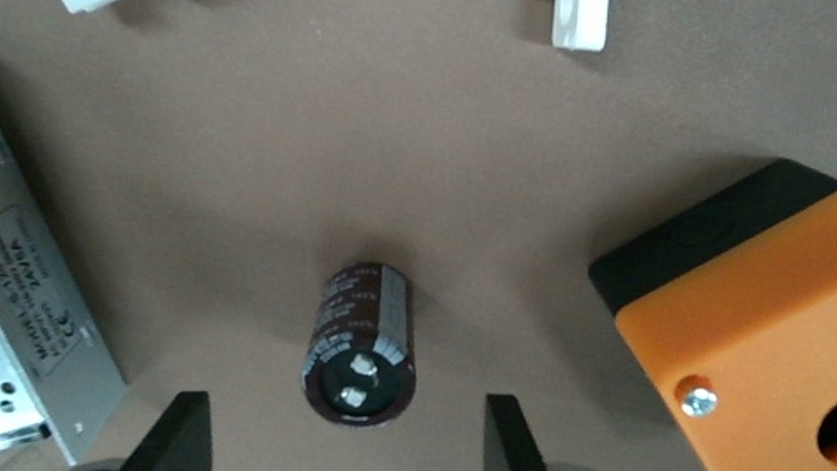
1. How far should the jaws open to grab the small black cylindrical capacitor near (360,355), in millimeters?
Around 26 millimeters, I'd say.
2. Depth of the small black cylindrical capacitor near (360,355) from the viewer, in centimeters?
Somewhere near 16.2 centimeters.
